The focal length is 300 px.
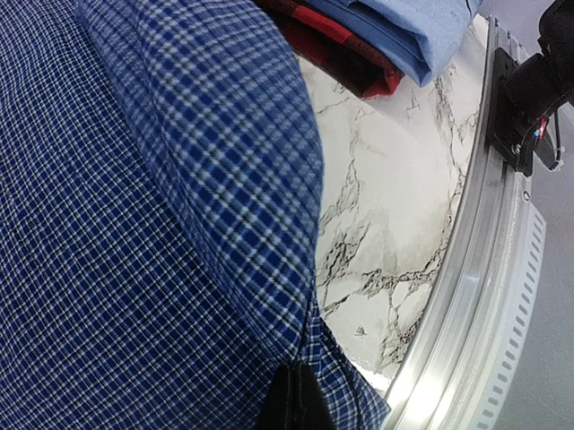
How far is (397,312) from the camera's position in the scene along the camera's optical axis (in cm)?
16.7

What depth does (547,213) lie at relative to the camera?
0.25 m

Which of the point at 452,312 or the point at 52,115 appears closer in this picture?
the point at 52,115

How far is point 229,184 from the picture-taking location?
112 mm

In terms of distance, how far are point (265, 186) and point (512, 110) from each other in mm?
301

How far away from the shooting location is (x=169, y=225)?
139 mm

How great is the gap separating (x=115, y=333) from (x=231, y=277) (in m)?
0.07

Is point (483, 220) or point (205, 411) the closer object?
point (205, 411)

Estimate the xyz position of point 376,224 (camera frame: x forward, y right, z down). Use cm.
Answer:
(17.6, 5.0, 0.2)

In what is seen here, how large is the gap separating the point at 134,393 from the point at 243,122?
0.440 ft

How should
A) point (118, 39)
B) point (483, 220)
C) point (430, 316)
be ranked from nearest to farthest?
point (118, 39)
point (430, 316)
point (483, 220)

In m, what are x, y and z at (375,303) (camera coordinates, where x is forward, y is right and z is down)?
(0.165, 0.047, 0.047)

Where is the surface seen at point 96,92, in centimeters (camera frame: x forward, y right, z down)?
(14.3, -11.7, -7.7)

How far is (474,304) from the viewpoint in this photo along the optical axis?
188 mm

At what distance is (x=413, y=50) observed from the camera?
154mm

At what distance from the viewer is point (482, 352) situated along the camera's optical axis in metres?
0.18

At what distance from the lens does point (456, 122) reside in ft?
0.73

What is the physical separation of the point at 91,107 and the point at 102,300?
10.9cm

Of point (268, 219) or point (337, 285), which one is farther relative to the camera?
point (337, 285)

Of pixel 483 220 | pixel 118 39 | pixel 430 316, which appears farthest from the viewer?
pixel 483 220

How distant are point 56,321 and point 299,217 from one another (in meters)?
0.13

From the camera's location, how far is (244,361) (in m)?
0.13

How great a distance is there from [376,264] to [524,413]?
0.23 meters

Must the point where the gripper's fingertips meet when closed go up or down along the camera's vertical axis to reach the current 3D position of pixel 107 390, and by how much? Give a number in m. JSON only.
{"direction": "down", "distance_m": 0.028}

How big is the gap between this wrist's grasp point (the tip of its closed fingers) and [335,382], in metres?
0.04

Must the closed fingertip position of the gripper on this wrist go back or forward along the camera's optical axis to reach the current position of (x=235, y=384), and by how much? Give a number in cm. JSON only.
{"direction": "forward", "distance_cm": 3.6}

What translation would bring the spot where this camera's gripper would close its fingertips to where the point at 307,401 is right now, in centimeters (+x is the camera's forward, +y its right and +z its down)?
(-2.4, 0.3, -0.6)
